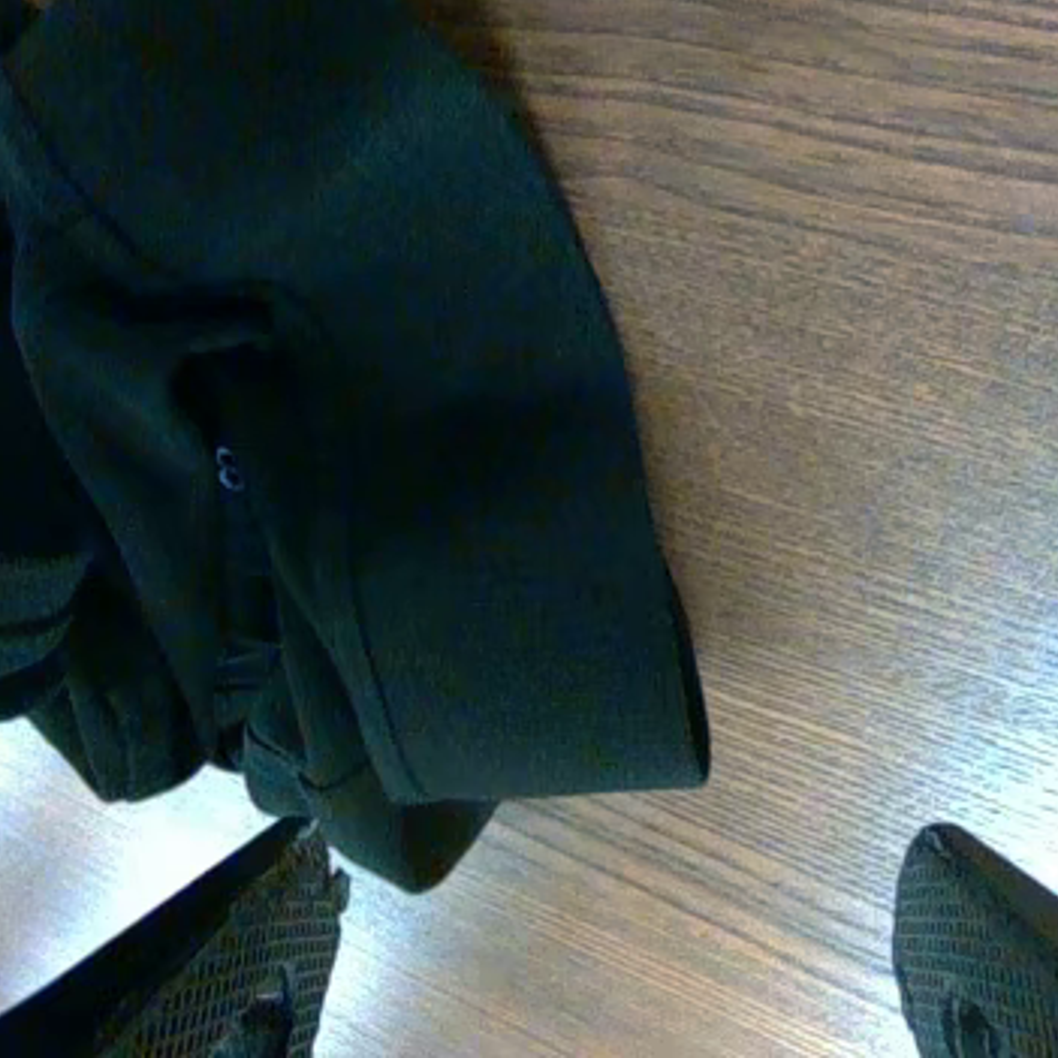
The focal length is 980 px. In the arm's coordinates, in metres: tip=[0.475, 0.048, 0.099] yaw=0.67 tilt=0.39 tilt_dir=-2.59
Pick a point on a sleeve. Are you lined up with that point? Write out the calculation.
Sleeve: pixel (327, 426)
Where the gripper would land: (830, 501)
Offset right in the picture ≈ -0.100 m
Offset up in the picture ≈ 0.009 m
Picture right, in the arm's axes = (cos(yaw), sin(yaw)) = (cos(0.67), sin(0.67)) = (0.784, 0.621)
Picture up, in the arm's axes = (-sin(yaw), cos(yaw)) = (-0.621, 0.784)
Move = offset right · picture right + offset up · picture up = -0.100 · (0.784, 0.621) + 0.009 · (-0.621, 0.784) = (-0.084, -0.055) m
Goal = tip + move = (0.475, 0.048) + (-0.084, -0.055) = (0.391, -0.007) m
Length of the move = √((-0.084)² + (-0.055)²) = 0.100 m
Lined up (within 0.02 m)? 0.100 ≥ 0.02, so no
